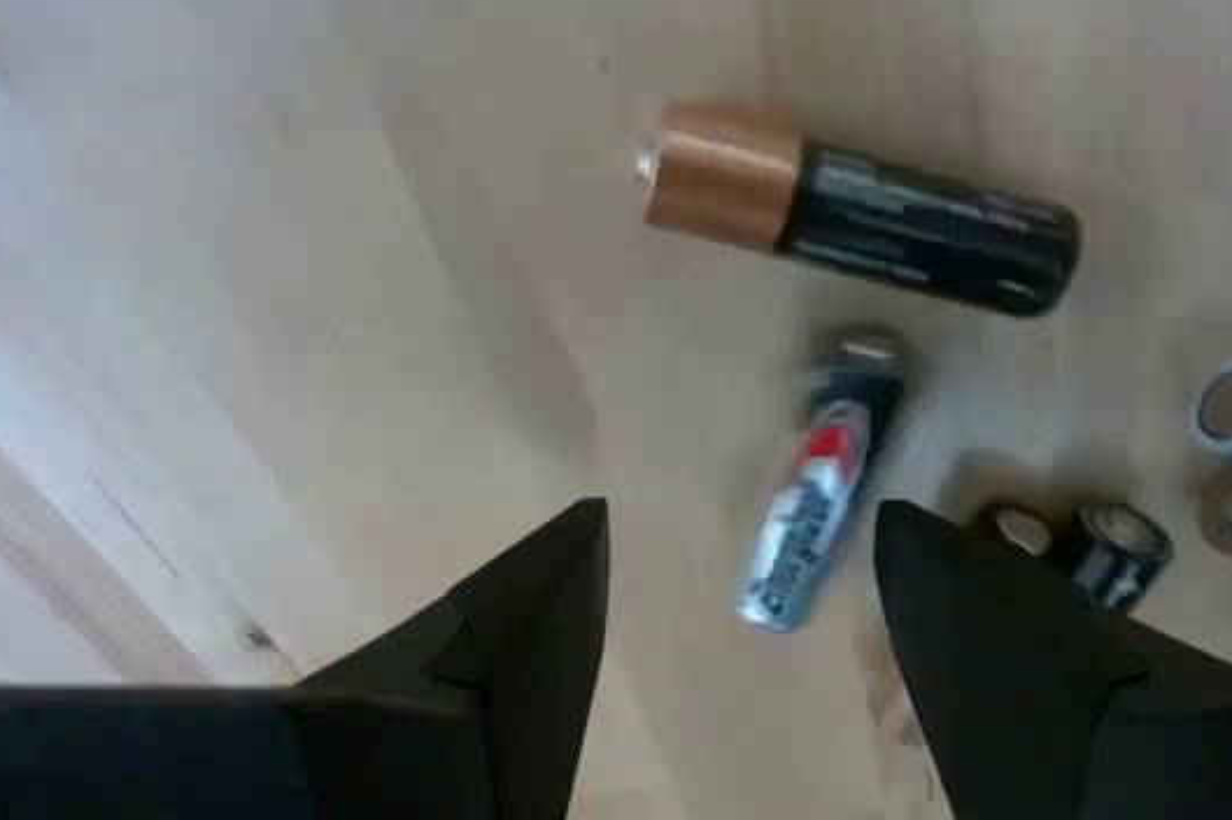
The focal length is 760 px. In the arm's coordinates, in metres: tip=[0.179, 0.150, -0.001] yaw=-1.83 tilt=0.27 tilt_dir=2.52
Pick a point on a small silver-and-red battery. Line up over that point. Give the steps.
Small silver-and-red battery: at (818, 515)
Spot straight below the gripper: (755, 509)
Offset right in the image: about 0.009 m
Offset up in the image: about 0.002 m
Image right, in the arm's axes = (cos(yaw), sin(yaw)) = (cos(-1.83), sin(-1.83)) = (-0.256, -0.967)
Image up, in the arm's axes = (-sin(yaw), cos(yaw)) = (0.967, -0.256)
Move = offset right * image right + offset up * image up = 0.009 * (-0.256, -0.967) + 0.002 * (0.967, -0.256) = (0.000, -0.009) m
Target = tip + move = (0.179, 0.150) + (0.000, -0.009) = (0.179, 0.141) m
Length of the move = sqrt(0.000^2 + (-0.009)^2) = 0.009 m
Lined up before moving (within 0.02 m)? 0.009 < 0.02, so yes
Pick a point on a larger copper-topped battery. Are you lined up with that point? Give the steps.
Larger copper-topped battery: at (862, 210)
Spot straight below the gripper: (755, 509)
Offset right in the image: about 0.009 m
Offset up in the image: about 0.048 m
Image right, in the arm's axes = (cos(yaw), sin(yaw)) = (cos(-1.83), sin(-1.83)) = (-0.256, -0.967)
Image up, in the arm's axes = (-sin(yaw), cos(yaw)) = (0.967, -0.256)
Move = offset right * image right + offset up * image up = 0.009 * (-0.256, -0.967) + 0.048 * (0.967, -0.256) = (0.044, -0.021) m
Target = tip + move = (0.179, 0.150) + (0.044, -0.021) = (0.223, 0.129) m
Length of the move = sqrt(0.044^2 + (-0.021)^2) = 0.049 m
Lined up (within 0.02 m)? 0.049 >= 0.02, so no
